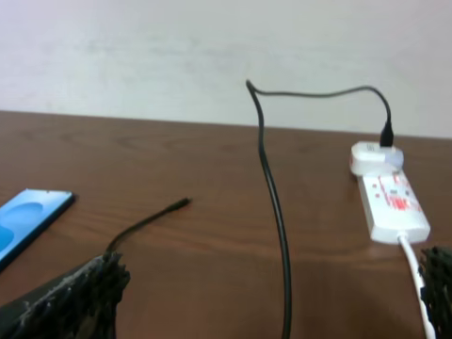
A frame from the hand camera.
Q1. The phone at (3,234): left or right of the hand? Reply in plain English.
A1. To grasp the phone at (3,234), the jaws have to slide left.

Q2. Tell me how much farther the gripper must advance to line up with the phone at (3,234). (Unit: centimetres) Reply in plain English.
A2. Looking down the gripper's axis, the fingertips are behind the phone at (3,234) by 19.9 cm.

